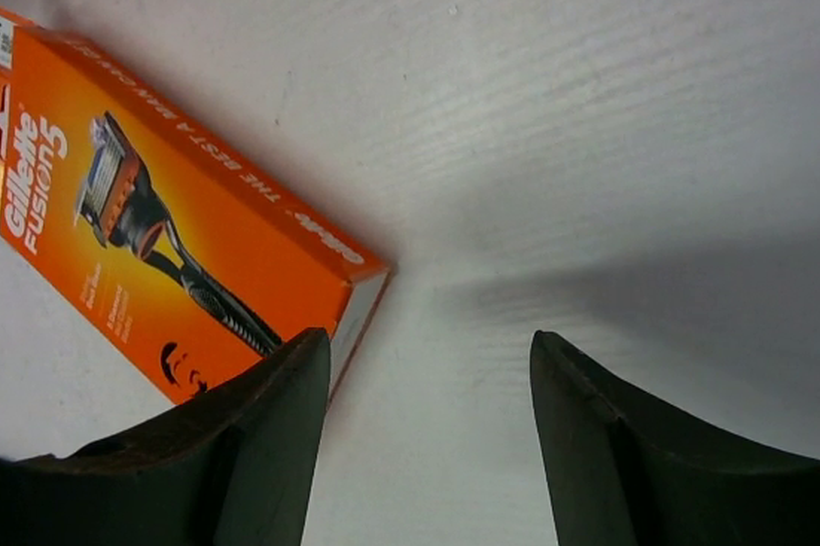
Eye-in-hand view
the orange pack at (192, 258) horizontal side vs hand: Left.
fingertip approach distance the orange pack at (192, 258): 0.048 m.
